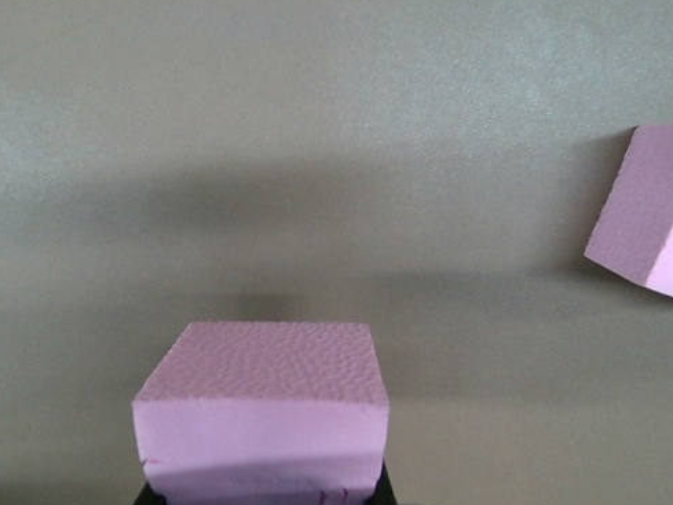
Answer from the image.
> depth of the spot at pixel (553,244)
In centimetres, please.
approx. 24.3 centimeters
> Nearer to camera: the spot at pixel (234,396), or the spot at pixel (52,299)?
the spot at pixel (234,396)
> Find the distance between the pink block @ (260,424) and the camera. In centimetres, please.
approx. 11.7 centimeters
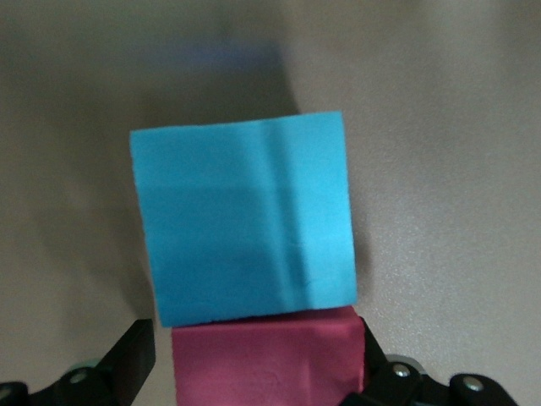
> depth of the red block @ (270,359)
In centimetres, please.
approx. 10.2 centimeters
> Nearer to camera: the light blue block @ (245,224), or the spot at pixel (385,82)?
the light blue block @ (245,224)
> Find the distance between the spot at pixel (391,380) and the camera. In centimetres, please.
approx. 10.0 centimeters
